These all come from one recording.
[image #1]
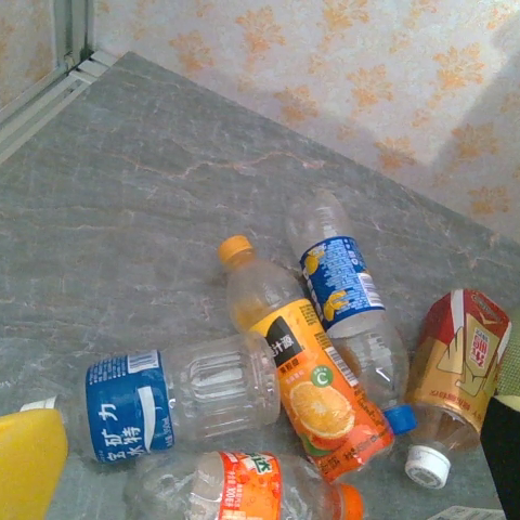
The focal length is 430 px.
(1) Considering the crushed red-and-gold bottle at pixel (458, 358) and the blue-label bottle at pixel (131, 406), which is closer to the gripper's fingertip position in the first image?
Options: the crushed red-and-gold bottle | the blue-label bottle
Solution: the blue-label bottle
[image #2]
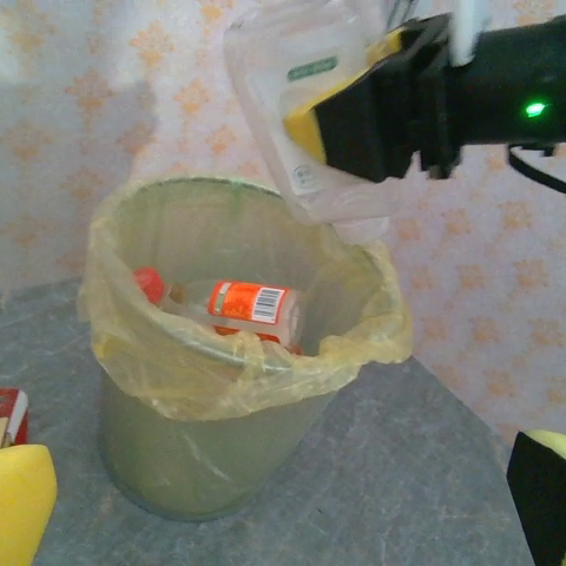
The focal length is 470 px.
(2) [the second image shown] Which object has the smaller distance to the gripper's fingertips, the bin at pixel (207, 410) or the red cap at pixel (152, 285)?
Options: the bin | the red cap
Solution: the bin
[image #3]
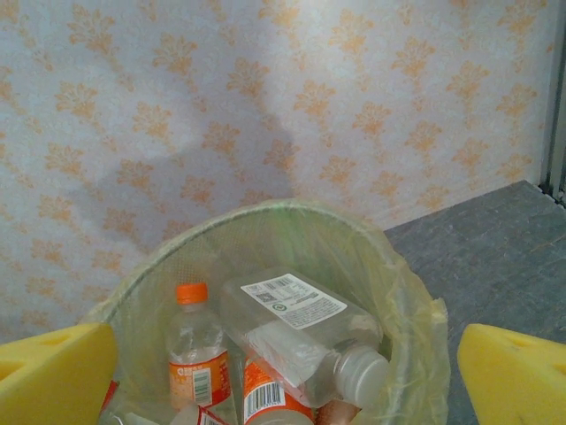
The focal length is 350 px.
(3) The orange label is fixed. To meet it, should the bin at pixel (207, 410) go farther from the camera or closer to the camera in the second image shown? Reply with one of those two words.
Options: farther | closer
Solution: farther
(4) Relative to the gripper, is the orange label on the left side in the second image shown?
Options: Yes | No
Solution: Yes
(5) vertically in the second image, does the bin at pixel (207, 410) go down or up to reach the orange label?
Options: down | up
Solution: up
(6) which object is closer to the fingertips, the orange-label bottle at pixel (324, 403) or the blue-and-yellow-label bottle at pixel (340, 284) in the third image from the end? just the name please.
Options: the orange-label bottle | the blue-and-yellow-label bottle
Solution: the orange-label bottle
